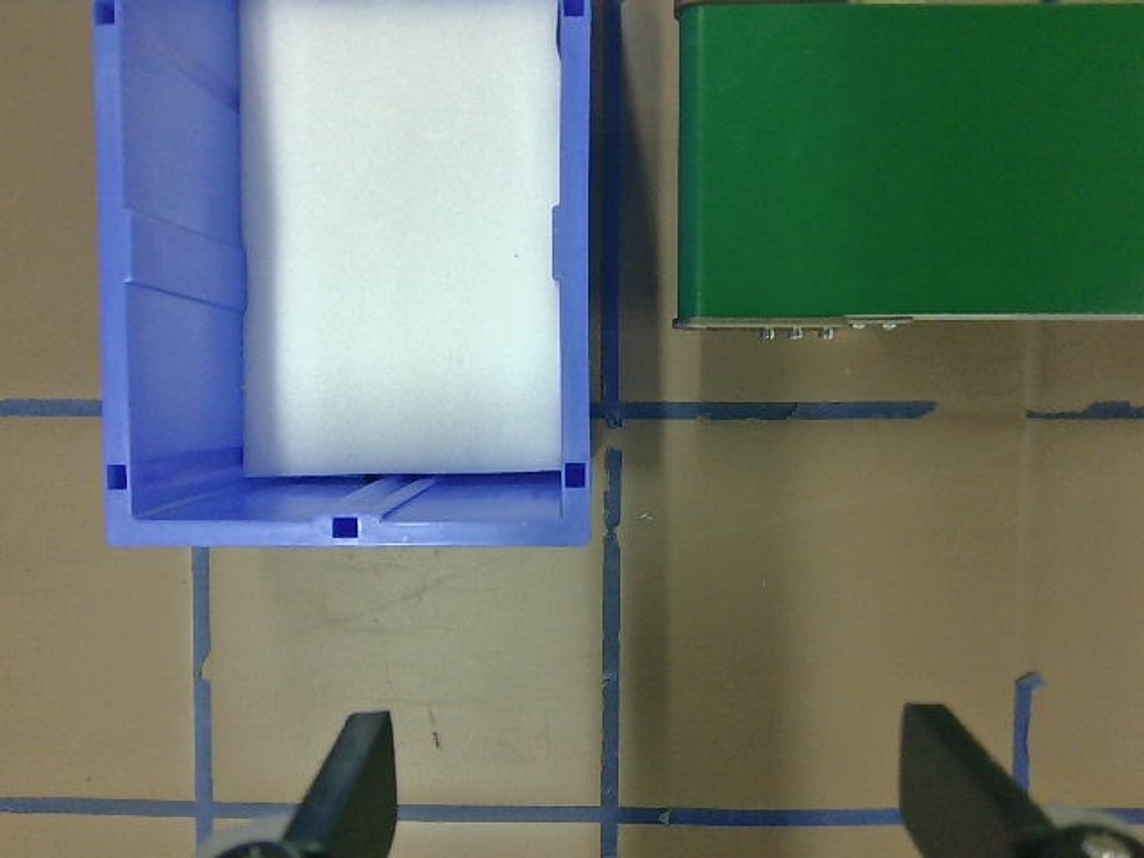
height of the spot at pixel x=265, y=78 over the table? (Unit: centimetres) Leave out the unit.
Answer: 3.1
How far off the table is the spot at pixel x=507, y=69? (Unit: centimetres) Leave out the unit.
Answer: 2.9
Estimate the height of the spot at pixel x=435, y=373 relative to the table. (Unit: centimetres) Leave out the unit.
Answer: 3.2
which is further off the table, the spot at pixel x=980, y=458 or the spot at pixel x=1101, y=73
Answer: spot at pixel x=1101, y=73
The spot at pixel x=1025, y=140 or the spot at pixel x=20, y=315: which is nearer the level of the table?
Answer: spot at pixel x=20, y=315
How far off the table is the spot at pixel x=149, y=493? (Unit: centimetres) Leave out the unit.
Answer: 12.5
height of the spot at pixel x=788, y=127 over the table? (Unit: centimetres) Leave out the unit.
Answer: 7.0
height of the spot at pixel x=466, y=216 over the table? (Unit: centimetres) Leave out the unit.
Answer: 2.9
